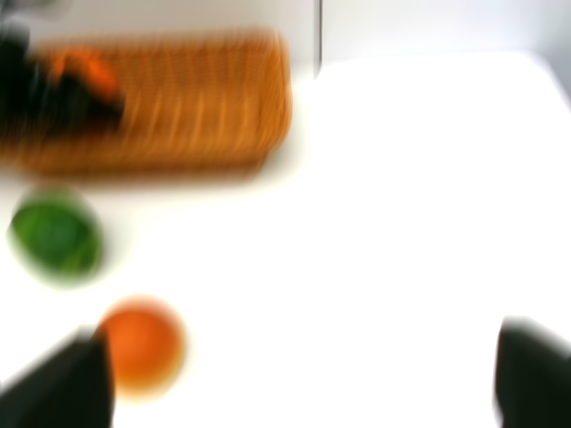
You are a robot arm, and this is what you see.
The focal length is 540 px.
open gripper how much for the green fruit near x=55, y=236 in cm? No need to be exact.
Approximately 8 cm
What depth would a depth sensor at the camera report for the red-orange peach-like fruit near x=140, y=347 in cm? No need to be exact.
Approximately 37 cm
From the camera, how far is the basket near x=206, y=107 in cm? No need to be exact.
Approximately 64 cm
